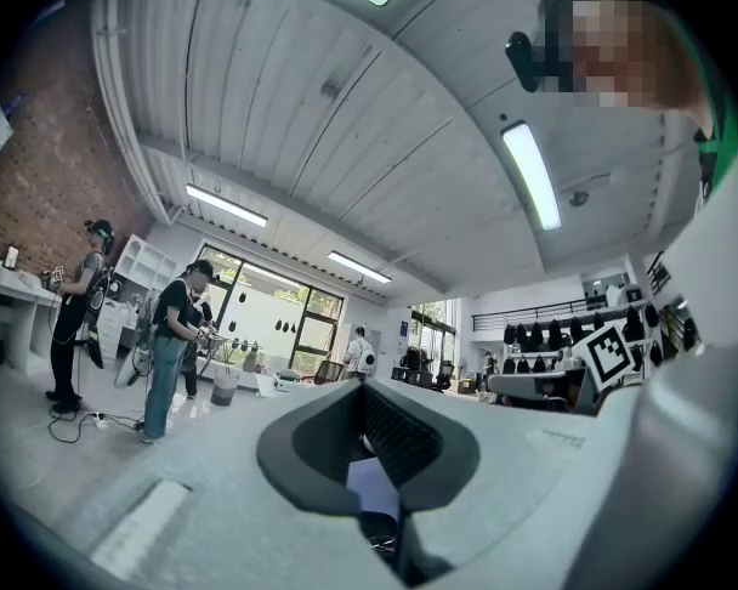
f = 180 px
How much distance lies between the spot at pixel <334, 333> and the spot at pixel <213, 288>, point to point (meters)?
Close to 3.031 meters.

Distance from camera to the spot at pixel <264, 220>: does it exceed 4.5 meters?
No.

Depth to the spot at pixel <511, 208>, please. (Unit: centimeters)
156.3 centimeters.

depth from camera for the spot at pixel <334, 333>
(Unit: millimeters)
Close to 4699 millimeters.

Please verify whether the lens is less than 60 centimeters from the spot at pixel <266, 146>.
No.

